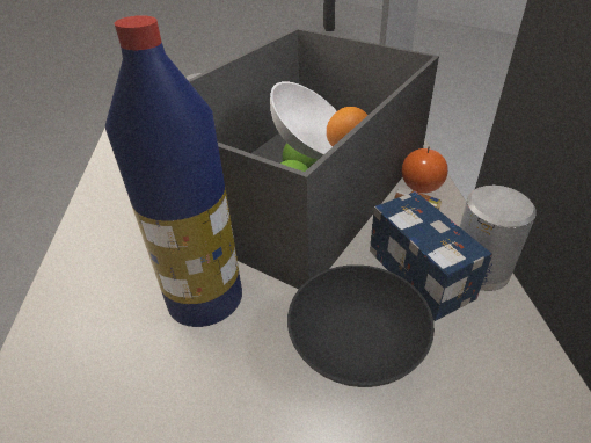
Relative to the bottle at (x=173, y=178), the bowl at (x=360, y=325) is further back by 11.4 centimetres.
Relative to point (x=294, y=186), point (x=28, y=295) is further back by 11.1 centimetres.
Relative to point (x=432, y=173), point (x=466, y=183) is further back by 124.8 centimetres.
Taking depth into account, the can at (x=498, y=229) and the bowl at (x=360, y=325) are 18.2 centimetres apart.
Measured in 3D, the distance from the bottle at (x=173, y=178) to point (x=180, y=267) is 10.5 centimetres.
